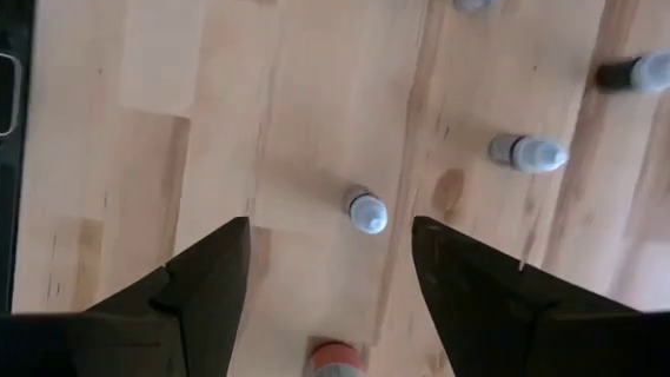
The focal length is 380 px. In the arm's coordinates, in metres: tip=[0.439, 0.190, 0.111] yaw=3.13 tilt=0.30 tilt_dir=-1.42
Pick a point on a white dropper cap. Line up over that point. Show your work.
White dropper cap: at (367, 212)
Spot straight below the gripper: (327, 184)
Offset right in the image ≈ 0.019 m
Offset up in the image ≈ -0.010 m
Image right, in the arm's axes = (cos(yaw), sin(yaw)) = (cos(3.13), sin(3.13)) = (-1.000, 0.012)
Image up, in the arm's axes = (-sin(yaw), cos(yaw)) = (-0.012, -1.000)
Move = offset right · image right + offset up · image up = 0.019 · (-1.000, 0.012) + (-0.010) · (-0.012, -1.000) = (-0.019, 0.010) m
Target = tip + move = (0.439, 0.190) + (-0.019, 0.010) = (0.420, 0.200) m
Distance to move = √((-0.019)² + 0.010²) = 0.021 m
Lined up before moving (within 0.02 m)? 0.021 ≥ 0.02, so no
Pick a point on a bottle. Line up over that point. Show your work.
Bottle: at (532, 154)
Spot straight below the gripper: (327, 184)
Offset right in the image ≈ 0.100 m
Offset up in the image ≈ 0.019 m
Image right, in the arm's axes = (cos(yaw), sin(yaw)) = (cos(3.13), sin(3.13)) = (-1.000, 0.012)
Image up, in the arm's axes = (-sin(yaw), cos(yaw)) = (-0.012, -1.000)
Move = offset right · image right + offset up · image up = 0.100 · (-1.000, 0.012) + 0.019 · (-0.012, -1.000) = (-0.100, -0.018) m
Target = tip + move = (0.439, 0.190) + (-0.100, -0.018) = (0.339, 0.172) m
Distance to move = √((-0.100)² + (-0.018)²) = 0.102 m
Lined up before moving (within 0.02 m)? 0.102 ≥ 0.02, so no
